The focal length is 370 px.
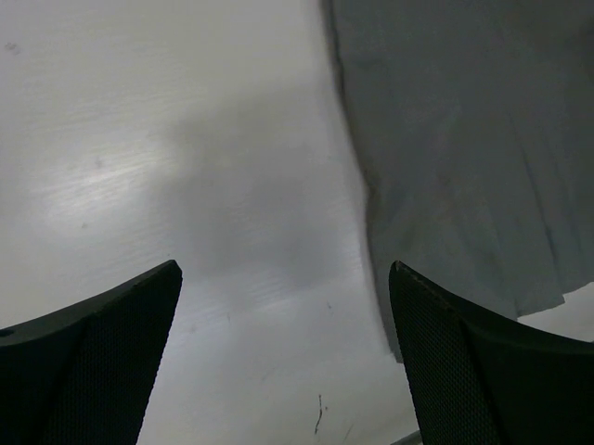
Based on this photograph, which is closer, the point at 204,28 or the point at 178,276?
the point at 178,276

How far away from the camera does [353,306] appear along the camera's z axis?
12.44 inches

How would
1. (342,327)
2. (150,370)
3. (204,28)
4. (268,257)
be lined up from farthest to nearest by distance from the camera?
(342,327), (268,257), (204,28), (150,370)

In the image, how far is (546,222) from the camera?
0.338 metres

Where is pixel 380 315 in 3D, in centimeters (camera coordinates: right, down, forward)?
(7.4, 8.0, 32.5)

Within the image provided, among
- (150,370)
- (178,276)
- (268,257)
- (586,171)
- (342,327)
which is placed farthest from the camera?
(586,171)

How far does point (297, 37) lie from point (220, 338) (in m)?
0.237

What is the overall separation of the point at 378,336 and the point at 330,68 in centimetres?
23.1

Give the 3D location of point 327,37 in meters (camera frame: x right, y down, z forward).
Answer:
(0.022, -0.140, 0.269)

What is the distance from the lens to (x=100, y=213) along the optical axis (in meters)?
0.250

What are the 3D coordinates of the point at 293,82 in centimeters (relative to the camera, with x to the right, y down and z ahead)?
(-0.2, -10.7, 26.9)

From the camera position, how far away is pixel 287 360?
1.011 feet

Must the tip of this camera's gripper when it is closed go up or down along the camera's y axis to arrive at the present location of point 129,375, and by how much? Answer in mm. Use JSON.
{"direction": "down", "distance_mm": 27}

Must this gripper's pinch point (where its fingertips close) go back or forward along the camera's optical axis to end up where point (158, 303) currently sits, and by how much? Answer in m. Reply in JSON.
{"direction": "back", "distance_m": 0.024}

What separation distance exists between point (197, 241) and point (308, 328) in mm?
119

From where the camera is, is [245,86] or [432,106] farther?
[432,106]

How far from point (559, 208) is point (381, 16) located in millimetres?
242

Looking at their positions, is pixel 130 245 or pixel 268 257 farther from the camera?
pixel 268 257

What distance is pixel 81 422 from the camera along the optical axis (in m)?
0.082

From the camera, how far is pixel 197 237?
0.888ft

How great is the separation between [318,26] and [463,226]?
202mm

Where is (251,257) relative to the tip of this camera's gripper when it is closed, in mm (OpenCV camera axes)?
(-30, 8, 135)

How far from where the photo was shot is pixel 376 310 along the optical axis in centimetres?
32.3

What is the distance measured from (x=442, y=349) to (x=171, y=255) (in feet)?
0.715

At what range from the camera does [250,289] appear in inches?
11.37

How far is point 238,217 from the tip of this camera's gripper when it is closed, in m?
0.134

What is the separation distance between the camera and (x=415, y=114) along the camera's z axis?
28.8 centimetres
